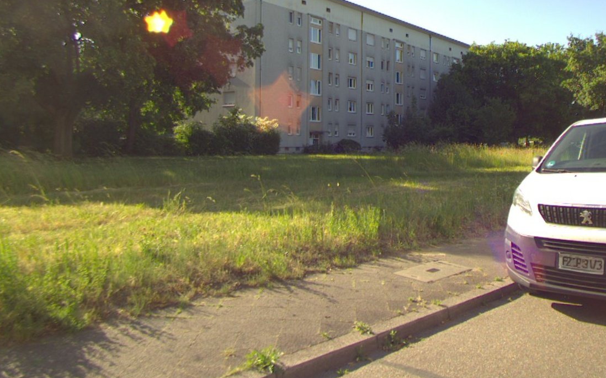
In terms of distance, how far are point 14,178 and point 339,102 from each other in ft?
162

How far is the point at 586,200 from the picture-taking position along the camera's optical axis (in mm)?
4608

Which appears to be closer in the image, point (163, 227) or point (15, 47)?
point (163, 227)

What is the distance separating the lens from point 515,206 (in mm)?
5376

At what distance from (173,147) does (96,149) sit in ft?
17.7

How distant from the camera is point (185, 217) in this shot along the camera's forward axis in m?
8.40

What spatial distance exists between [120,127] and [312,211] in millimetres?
34910

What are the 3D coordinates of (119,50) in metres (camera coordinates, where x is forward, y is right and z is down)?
(21.18, -6.94, -5.12)

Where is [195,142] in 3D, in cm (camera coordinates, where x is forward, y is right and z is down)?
(4241, -814, -344)

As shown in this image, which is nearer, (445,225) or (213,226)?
(213,226)

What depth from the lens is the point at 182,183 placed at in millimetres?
14350

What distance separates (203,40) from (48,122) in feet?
40.3

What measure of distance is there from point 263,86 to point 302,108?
228 inches

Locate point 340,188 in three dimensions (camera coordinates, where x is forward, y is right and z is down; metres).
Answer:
(12.71, 0.87, -0.01)

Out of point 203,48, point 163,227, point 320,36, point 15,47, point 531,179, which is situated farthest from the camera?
point 320,36

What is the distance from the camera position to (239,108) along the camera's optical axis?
48.8m

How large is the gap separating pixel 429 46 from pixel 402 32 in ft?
23.7

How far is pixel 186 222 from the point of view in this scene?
26.0 feet

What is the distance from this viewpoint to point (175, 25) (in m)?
22.2

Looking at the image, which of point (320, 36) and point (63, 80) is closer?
point (63, 80)

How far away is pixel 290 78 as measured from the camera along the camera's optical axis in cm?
5326

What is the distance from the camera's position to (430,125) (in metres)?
49.5

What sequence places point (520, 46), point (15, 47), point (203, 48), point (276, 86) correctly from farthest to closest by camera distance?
point (520, 46) > point (276, 86) > point (203, 48) > point (15, 47)
